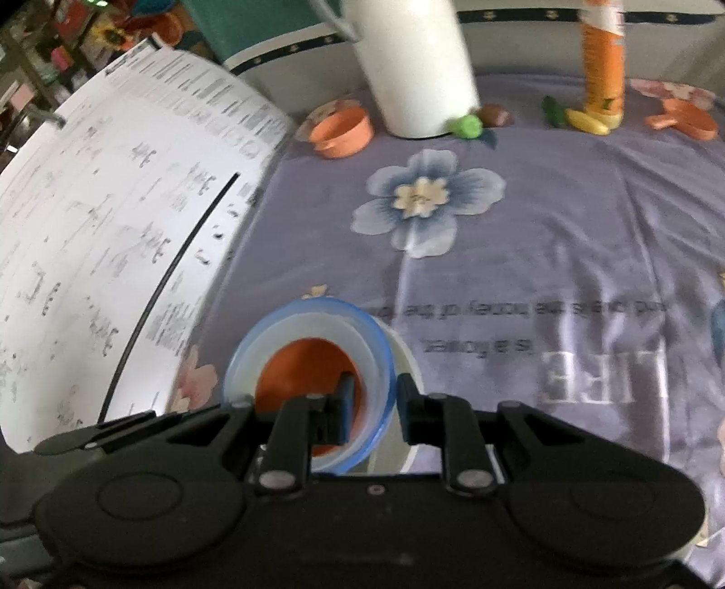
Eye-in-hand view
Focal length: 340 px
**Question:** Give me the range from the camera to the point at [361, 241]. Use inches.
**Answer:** 14.0 in

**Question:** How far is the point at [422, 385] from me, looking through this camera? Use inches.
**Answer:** 9.4 in

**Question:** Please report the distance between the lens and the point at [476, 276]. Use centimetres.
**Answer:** 28.4 cm

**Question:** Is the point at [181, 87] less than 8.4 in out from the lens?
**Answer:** no

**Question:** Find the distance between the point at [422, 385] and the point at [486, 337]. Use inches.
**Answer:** 2.5 in

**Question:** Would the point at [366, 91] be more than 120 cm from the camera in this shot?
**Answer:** no

